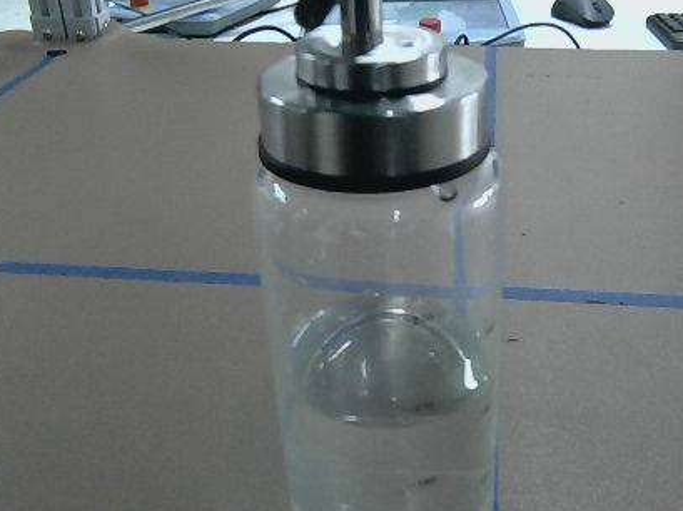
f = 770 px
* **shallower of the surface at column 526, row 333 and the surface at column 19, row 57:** the surface at column 526, row 333
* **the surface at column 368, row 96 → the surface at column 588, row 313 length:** 24.7 cm
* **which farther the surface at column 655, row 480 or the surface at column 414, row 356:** the surface at column 655, row 480
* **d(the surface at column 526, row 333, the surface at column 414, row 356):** 19.1 cm
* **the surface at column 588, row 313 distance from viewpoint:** 36.2 cm
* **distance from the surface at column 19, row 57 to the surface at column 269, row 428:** 54.6 cm
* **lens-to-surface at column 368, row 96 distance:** 15.1 cm
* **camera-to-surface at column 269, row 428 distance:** 30.8 cm
